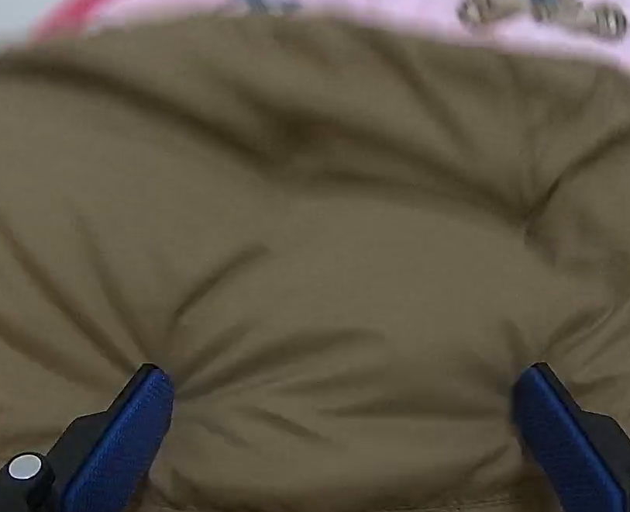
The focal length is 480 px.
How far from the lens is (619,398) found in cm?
9.9

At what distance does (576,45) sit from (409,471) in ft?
1.368

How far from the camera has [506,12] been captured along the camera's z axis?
0.402m

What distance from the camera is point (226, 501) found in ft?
0.322

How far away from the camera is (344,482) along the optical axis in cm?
9.6

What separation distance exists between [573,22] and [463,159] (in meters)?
0.392

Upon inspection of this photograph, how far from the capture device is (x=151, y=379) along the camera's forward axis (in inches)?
3.95

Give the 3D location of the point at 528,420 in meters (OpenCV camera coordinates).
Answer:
(0.048, 0.038, 0.097)

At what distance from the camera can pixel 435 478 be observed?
96mm

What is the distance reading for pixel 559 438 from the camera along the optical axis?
8.2cm

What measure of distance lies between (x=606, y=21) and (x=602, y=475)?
0.496 metres

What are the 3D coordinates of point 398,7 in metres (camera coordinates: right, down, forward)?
(0.084, -0.256, 0.440)

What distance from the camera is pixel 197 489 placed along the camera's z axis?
3.89 inches

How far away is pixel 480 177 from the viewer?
129 millimetres

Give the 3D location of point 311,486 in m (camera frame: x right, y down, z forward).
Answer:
(-0.001, 0.050, 0.096)
